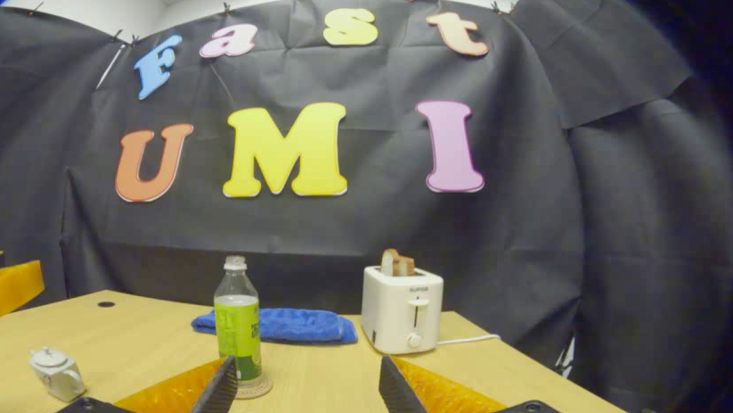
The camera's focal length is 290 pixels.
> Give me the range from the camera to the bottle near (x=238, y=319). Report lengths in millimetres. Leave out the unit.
302
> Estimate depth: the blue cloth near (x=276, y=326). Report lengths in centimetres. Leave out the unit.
53.6
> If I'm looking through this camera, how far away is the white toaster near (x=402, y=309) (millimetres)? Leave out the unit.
468
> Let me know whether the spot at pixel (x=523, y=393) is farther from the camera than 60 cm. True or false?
False
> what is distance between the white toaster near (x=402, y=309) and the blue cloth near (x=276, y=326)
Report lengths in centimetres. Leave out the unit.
28.0
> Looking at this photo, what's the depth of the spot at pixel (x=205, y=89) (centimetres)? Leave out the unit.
86.6
